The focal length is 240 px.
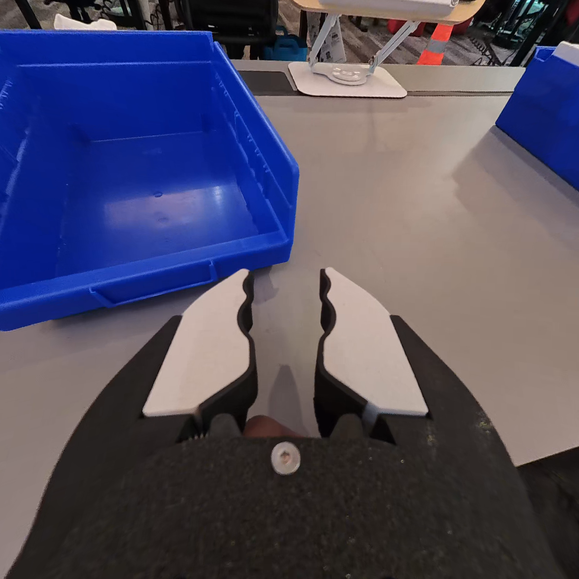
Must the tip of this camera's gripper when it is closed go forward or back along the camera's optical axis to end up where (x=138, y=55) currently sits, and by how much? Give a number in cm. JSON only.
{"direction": "forward", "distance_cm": 13.4}

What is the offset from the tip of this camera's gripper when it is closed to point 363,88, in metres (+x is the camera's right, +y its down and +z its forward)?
(0.150, -0.394, 0.345)

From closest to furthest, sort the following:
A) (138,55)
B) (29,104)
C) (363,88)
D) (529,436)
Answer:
(529,436) → (29,104) → (138,55) → (363,88)

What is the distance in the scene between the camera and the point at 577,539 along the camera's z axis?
0.176m

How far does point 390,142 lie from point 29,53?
1.473ft

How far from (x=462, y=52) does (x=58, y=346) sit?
4674 millimetres

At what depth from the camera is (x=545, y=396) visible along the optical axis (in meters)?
0.191

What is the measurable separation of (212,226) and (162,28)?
277.0 centimetres

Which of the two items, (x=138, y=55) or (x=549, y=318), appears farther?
(x=138, y=55)

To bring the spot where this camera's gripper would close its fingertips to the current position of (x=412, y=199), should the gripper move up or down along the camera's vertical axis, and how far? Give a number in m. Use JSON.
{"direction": "up", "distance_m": 0.107}

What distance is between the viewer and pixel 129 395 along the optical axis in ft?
0.212

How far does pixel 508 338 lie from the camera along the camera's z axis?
21.6cm

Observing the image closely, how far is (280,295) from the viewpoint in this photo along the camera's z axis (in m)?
0.222

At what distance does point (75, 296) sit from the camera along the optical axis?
0.509ft

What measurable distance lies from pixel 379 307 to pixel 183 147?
1.174 feet

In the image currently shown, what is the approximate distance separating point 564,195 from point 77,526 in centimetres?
55.0

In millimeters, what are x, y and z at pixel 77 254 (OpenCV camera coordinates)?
(-198, -32, 227)

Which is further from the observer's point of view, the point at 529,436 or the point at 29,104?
the point at 29,104

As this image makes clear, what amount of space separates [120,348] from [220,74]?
0.301 meters

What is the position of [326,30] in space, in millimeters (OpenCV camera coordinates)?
(62, -436, 409)

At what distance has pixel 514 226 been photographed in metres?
0.299

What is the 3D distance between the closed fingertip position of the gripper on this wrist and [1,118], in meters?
0.288

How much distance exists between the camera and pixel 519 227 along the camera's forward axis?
299mm

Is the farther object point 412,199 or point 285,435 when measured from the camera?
point 412,199

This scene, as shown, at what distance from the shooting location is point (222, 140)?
0.333 m

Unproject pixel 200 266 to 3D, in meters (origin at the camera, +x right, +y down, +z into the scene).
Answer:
(-0.064, -0.017, 0.175)

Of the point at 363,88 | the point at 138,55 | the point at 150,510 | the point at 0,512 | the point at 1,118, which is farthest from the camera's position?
the point at 363,88
